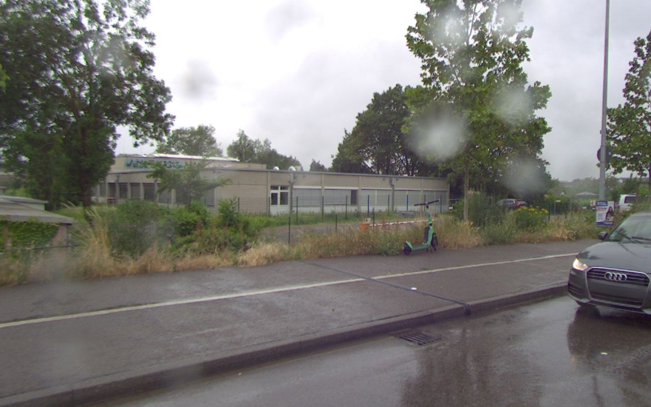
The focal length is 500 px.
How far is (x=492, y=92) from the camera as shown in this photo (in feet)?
50.1

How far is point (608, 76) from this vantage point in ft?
56.5

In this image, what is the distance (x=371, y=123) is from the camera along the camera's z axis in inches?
2684

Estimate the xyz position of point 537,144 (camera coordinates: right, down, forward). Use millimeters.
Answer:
(27000, -7207, 61738)

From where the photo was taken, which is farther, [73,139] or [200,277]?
[73,139]

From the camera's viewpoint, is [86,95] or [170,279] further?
[86,95]

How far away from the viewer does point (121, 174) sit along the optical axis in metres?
62.8

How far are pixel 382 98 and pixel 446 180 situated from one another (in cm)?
1809

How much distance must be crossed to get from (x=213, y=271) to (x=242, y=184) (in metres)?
35.4

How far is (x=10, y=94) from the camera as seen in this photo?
89.6ft

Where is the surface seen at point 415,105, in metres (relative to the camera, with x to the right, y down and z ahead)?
(2.52, -2.62, 13.72)

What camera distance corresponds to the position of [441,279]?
322 inches

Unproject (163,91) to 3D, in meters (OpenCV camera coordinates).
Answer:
(-10.47, -7.04, 33.09)

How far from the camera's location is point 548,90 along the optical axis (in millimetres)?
13622

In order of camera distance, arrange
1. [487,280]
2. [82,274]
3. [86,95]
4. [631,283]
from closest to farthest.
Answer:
[631,283] < [82,274] < [487,280] < [86,95]

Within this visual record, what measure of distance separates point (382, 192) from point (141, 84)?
2769 cm

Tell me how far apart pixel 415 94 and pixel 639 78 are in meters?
13.5

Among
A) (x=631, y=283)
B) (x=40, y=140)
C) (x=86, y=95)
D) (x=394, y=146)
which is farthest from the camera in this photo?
(x=394, y=146)

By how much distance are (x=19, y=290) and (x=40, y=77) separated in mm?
26286

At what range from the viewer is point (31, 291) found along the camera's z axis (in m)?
6.58

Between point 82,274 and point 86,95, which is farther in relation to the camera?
point 86,95

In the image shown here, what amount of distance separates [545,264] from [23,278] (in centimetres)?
924

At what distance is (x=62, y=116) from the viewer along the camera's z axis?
2905 centimetres
